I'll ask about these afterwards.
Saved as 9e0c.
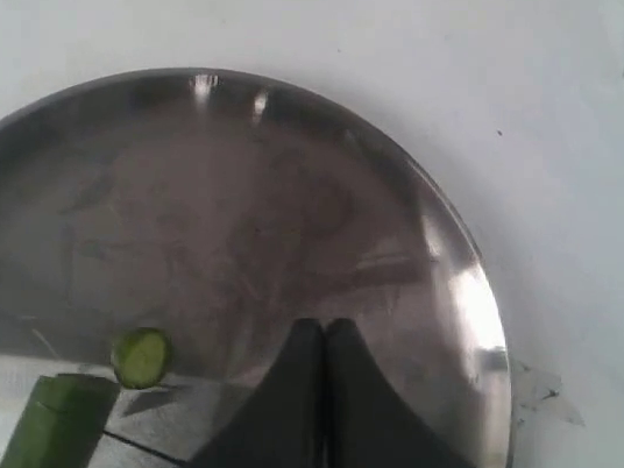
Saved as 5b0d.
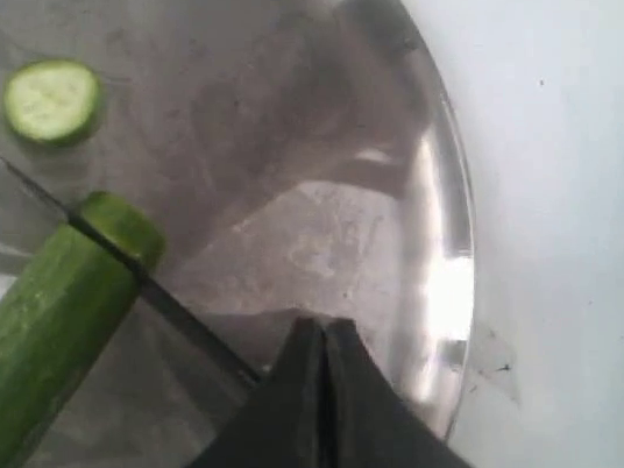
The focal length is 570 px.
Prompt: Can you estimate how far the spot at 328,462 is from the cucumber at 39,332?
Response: 7.5 centimeters

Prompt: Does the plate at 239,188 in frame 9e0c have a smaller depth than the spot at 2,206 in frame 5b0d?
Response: no

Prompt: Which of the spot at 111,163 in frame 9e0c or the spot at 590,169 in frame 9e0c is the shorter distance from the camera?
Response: the spot at 111,163 in frame 9e0c

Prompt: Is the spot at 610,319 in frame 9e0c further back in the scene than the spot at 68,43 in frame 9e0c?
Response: yes

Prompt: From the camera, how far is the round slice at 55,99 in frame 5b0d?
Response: 14.8 centimeters

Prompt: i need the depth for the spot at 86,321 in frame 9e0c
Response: 22.9 centimeters

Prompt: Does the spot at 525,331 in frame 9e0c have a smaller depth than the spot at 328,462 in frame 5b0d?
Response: no

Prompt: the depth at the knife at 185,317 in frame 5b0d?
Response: 17.5 centimeters

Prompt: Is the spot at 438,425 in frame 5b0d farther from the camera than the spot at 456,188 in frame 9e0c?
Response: no

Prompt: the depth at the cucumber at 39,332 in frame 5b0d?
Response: 13.2 centimeters

